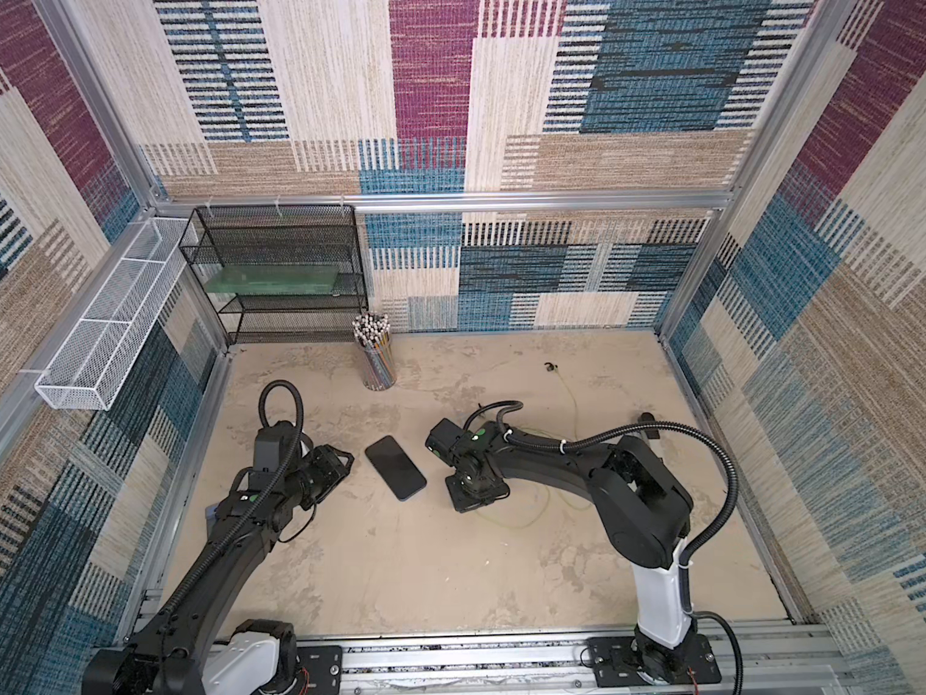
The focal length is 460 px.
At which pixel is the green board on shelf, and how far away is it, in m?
(240, 280), 0.996 m
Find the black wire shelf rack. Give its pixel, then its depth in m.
(270, 272), 1.075 m
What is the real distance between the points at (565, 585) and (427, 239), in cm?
77.0
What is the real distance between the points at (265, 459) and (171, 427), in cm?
51.9
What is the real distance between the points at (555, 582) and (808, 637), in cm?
42.7
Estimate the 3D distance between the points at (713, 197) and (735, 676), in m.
0.885
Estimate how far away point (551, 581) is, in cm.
84.4
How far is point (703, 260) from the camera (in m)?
1.082
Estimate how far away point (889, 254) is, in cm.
65.7
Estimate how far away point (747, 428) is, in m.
0.975
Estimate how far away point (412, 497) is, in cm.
94.6
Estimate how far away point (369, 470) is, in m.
0.979
